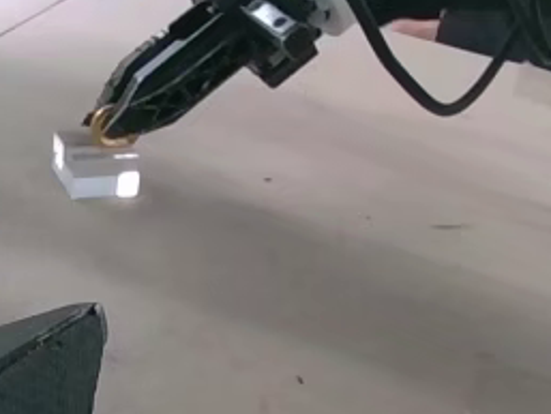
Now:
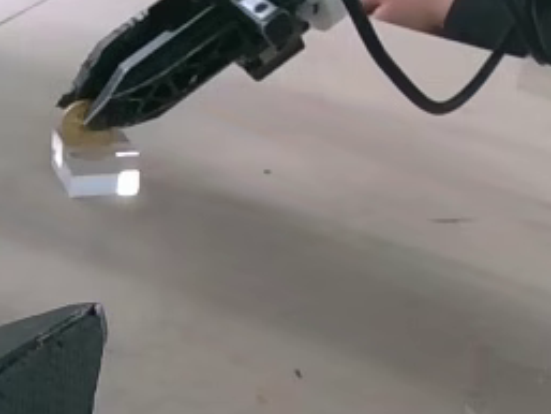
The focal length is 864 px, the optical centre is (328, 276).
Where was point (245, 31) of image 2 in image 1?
[254, 36]
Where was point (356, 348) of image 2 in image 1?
[358, 354]
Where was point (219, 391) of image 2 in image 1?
[222, 398]
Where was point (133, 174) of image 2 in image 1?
[133, 176]
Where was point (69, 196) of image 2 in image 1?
[71, 199]
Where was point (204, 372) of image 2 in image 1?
[207, 379]
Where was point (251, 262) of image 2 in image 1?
[253, 269]
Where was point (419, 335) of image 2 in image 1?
[419, 341]
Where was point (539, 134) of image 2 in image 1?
[537, 138]
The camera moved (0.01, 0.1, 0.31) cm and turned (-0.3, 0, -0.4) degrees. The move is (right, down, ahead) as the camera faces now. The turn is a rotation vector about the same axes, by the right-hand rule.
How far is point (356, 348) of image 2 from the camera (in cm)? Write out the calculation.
In image 1: (358, 354)
Lens distortion: small
Corrected for the turn = (358, 354) rotated by (0.3, 0, 0.4) degrees = (357, 350)
Shift in y = 350 - 348 = 2 px, too small to triangulate
Depth by eye: about 30.2 cm
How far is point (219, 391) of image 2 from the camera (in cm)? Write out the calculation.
In image 1: (222, 398)
Lens distortion: small
Corrected for the turn = (222, 398) rotated by (0.3, 0, 0.4) degrees = (221, 393)
Shift in x = 221 - 219 = 2 px, too small to triangulate
Depth by eye: about 26.6 cm
